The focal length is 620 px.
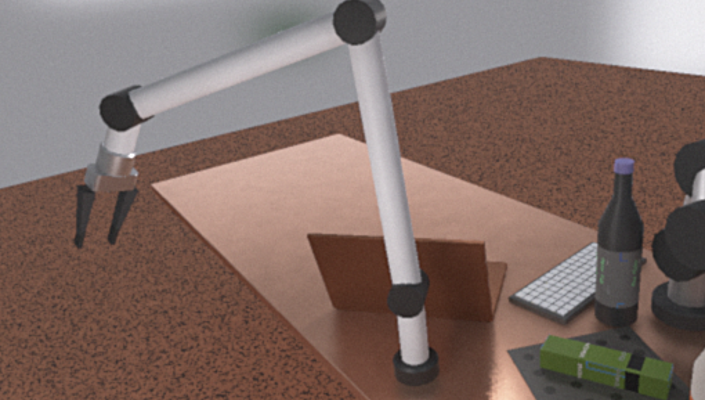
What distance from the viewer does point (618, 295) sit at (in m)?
1.05

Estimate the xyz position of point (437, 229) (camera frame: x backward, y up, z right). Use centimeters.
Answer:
(-154.9, -7.5, 21.6)

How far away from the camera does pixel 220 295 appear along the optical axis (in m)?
2.64

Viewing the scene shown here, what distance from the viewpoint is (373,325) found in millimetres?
1186

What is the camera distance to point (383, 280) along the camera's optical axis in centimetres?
115.3

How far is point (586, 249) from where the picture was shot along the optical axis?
1321 millimetres

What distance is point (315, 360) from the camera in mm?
2125

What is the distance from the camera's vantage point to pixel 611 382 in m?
0.93

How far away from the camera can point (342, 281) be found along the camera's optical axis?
119.2 centimetres

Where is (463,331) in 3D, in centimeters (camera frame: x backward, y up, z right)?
(-112.9, -24.5, 20.7)

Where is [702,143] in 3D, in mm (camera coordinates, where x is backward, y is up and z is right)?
(-915, 86, 538)

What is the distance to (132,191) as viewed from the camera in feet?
3.54
